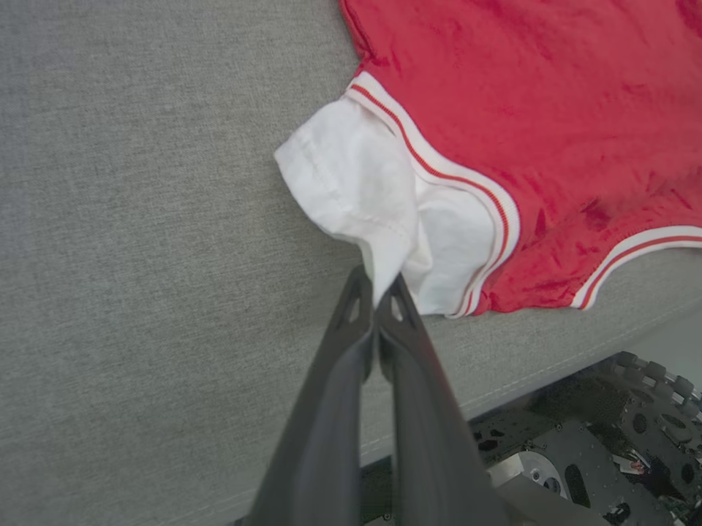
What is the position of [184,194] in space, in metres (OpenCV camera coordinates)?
(-0.074, -0.031, 0.159)

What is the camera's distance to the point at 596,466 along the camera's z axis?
1.314 ft

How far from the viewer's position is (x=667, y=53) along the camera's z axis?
0.245 metres

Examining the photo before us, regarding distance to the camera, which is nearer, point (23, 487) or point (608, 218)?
point (23, 487)

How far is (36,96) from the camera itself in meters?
0.147

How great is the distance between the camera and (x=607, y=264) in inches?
8.37

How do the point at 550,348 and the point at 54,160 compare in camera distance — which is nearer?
the point at 54,160

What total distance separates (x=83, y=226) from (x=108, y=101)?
0.056 metres

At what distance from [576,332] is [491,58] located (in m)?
0.174

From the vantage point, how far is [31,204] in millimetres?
144

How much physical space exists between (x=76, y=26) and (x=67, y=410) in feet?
0.549

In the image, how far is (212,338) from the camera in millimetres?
160

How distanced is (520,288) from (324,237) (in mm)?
108

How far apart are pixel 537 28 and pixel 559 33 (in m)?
0.018

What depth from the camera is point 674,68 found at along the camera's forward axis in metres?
0.245

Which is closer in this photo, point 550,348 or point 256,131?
point 256,131

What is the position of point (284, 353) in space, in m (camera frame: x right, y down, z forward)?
(-0.031, 0.042, 0.169)

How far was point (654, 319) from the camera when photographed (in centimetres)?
23.6

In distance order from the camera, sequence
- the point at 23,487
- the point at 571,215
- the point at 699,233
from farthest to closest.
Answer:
the point at 699,233 → the point at 571,215 → the point at 23,487

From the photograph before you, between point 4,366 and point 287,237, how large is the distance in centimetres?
12.4

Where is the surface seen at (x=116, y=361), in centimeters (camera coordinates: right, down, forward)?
(-9.8, 4.1, 15.1)

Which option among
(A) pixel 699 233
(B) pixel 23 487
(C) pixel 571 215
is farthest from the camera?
(A) pixel 699 233

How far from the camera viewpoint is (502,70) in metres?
0.205
